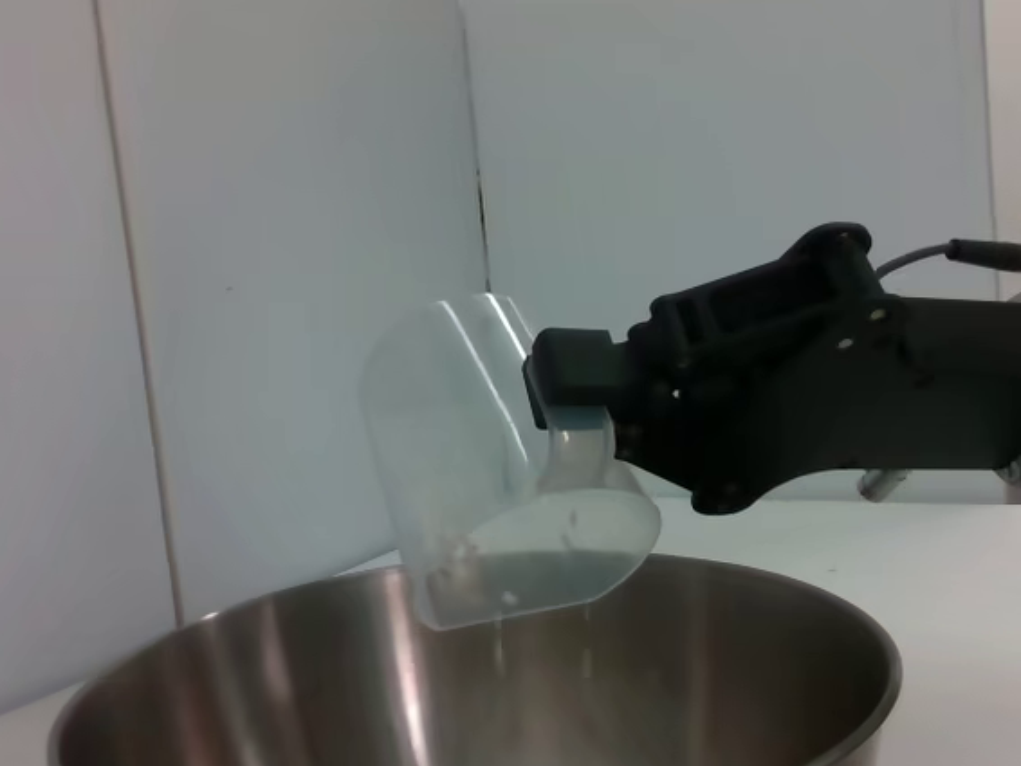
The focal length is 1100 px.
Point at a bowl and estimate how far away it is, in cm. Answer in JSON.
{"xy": [715, 705], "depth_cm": 35.2}
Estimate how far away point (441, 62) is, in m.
0.89
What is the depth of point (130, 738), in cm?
32.7
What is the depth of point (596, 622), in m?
0.39
